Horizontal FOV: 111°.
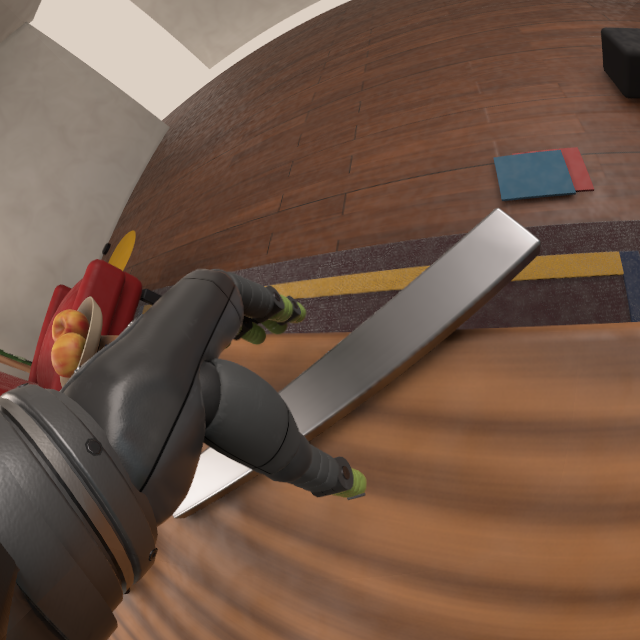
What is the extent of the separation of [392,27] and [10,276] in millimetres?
4527

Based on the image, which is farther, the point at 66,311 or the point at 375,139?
the point at 375,139

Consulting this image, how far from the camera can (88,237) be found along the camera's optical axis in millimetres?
3370

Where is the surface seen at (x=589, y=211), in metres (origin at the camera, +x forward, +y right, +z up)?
(0.797, 0.895, 0.360)

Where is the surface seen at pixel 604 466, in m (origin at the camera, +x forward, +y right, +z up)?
(0.113, 0.147, -0.076)

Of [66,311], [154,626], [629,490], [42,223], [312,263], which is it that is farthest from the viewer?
[42,223]

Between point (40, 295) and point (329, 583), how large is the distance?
4.24 meters

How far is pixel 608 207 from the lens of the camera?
75.7cm

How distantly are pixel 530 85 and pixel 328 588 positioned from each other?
1.85 metres

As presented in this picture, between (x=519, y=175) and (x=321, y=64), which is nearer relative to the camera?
(x=519, y=175)

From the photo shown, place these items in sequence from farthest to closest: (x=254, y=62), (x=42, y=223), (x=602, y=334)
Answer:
(x=254, y=62)
(x=42, y=223)
(x=602, y=334)

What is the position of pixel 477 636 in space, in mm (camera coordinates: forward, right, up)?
(109, 89, -178)

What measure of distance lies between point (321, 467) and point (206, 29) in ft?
22.64

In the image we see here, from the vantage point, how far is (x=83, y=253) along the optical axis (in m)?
3.32

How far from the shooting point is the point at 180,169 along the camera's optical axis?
291.9 centimetres

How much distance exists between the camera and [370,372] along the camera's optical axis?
0.638 ft

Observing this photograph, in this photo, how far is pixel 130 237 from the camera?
3.02 metres

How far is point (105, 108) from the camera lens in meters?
3.32

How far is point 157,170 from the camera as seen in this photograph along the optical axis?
348.4 centimetres

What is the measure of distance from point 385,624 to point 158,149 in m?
5.31

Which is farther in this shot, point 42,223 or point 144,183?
point 144,183

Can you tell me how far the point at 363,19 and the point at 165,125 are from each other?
3.49 m

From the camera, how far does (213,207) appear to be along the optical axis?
6.923 feet
